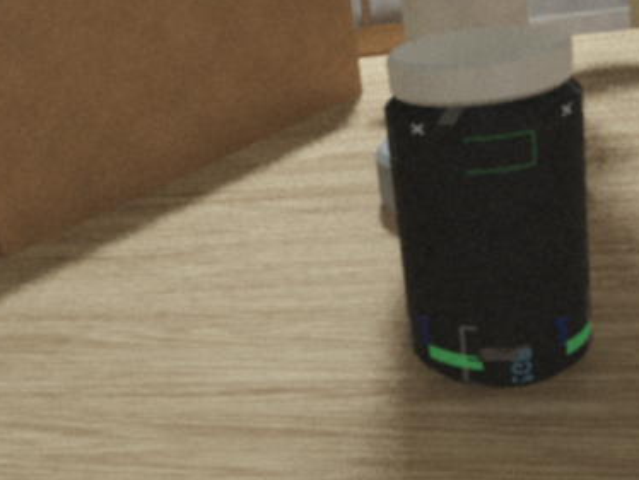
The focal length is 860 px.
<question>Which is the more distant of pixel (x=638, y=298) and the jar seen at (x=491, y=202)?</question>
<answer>pixel (x=638, y=298)</answer>
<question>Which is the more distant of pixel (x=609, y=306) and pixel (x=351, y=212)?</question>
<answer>pixel (x=351, y=212)</answer>
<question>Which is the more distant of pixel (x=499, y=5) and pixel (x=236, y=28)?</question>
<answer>pixel (x=236, y=28)</answer>
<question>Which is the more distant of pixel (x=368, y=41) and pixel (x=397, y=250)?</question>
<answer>pixel (x=368, y=41)</answer>
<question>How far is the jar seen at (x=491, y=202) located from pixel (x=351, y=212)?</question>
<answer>23.4 cm</answer>
